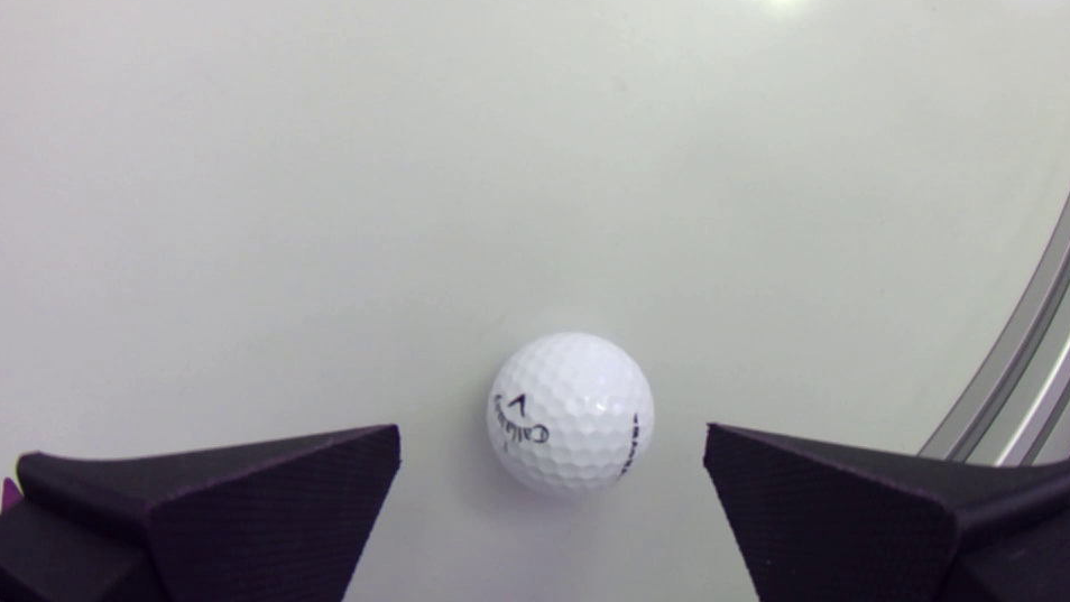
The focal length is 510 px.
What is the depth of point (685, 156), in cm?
14.5
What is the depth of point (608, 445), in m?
0.113
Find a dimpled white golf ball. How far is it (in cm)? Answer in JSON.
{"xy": [568, 401], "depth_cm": 11.2}
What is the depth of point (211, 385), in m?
0.151
